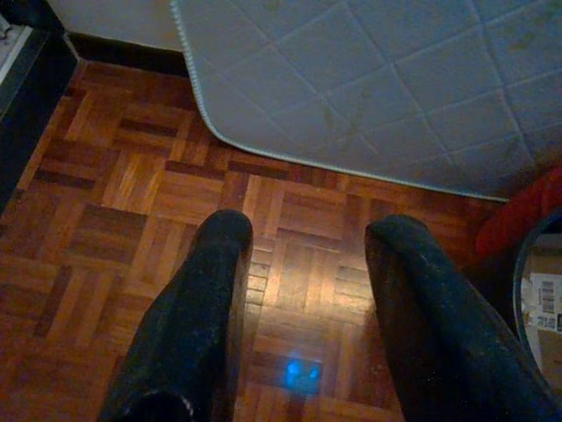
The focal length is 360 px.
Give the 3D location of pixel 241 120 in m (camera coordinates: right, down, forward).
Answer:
(-0.076, -0.155, 0.613)

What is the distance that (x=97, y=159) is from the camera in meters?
0.693

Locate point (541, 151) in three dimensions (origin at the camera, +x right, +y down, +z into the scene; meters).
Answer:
(0.395, -0.089, 0.543)

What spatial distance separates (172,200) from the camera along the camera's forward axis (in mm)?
671

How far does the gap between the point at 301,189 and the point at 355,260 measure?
17.0 centimetres

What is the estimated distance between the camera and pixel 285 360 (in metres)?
0.584

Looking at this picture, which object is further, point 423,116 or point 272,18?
point 423,116

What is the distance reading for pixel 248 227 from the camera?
0.103 m

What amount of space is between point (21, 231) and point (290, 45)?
0.580m

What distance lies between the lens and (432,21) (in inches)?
15.19

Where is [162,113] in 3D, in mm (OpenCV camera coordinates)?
(-257, -199, 735)

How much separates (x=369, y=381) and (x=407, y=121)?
424mm

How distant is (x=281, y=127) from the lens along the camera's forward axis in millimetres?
612

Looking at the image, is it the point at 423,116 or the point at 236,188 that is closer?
the point at 423,116

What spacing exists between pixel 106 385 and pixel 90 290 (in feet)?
0.518

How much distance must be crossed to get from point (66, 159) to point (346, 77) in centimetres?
56.2

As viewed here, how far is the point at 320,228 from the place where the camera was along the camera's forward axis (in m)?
0.669

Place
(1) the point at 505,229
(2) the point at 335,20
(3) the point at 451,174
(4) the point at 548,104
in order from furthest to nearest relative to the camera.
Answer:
1. (3) the point at 451,174
2. (1) the point at 505,229
3. (4) the point at 548,104
4. (2) the point at 335,20

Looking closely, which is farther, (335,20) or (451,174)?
(451,174)

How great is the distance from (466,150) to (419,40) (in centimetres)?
24.0

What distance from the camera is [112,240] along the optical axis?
0.639m

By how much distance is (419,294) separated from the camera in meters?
0.067

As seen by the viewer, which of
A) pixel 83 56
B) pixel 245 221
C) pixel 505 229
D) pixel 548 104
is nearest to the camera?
pixel 245 221
